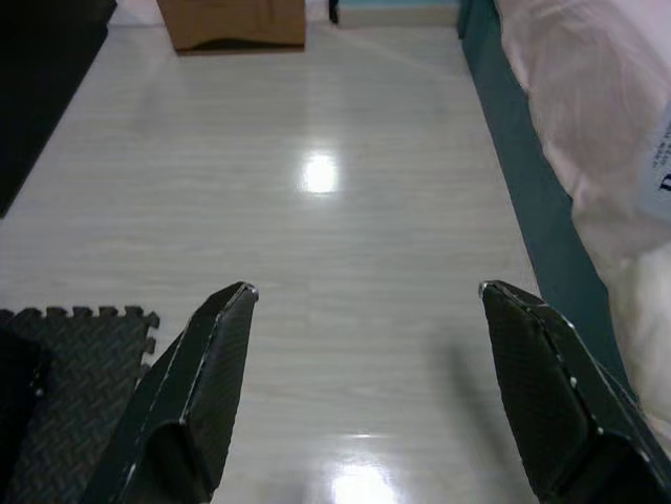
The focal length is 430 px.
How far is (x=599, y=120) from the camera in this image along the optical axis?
0.685 metres

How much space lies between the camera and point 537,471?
0.081 meters

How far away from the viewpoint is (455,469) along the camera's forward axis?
72.9cm

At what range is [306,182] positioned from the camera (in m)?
1.075

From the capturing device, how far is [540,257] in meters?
0.903

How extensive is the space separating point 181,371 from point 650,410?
59.0 centimetres

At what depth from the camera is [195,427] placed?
0.229ft

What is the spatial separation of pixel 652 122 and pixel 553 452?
2.181 ft

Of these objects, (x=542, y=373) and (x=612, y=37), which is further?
(x=612, y=37)

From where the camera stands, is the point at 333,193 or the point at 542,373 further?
the point at 333,193

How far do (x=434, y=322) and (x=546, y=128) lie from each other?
0.433 metres

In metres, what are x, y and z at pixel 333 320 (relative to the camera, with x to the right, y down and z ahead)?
(-0.015, 0.140, 0.874)

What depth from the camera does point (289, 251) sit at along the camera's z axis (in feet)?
3.159

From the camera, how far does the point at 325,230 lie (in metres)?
0.991

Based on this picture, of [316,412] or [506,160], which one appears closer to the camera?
[316,412]

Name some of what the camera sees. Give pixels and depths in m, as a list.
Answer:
- dark foam mat (64, 389): 0.825 m

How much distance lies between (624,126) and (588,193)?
11.6 centimetres

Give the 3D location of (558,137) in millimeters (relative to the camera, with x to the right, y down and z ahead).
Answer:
(398, -210, 797)
